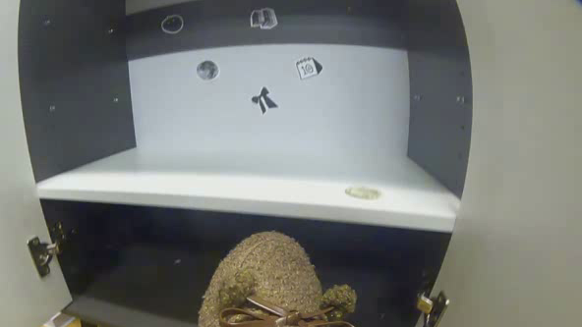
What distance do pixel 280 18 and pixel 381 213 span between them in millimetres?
429

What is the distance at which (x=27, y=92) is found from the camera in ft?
0.922

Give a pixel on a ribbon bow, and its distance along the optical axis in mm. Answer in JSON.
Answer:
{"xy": [283, 315], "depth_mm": 129}

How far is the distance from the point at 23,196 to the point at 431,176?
0.508m

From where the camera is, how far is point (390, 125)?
1.727ft

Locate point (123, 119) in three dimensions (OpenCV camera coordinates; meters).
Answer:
(-0.303, -0.109, 0.526)

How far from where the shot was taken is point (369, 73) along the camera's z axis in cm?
51.3

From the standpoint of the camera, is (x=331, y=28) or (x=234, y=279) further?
(x=331, y=28)

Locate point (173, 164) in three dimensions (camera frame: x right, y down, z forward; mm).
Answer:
(-164, -2, 421)

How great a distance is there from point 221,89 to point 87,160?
0.882 feet

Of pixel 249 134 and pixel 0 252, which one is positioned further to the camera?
pixel 249 134

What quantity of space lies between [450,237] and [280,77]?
39.4 centimetres

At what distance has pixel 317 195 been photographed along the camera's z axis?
0.904 feet

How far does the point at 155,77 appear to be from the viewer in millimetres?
545

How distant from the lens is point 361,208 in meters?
0.252

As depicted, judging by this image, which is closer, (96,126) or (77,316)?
(77,316)

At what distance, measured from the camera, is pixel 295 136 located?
54.7cm

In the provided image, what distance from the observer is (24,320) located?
0.221 meters
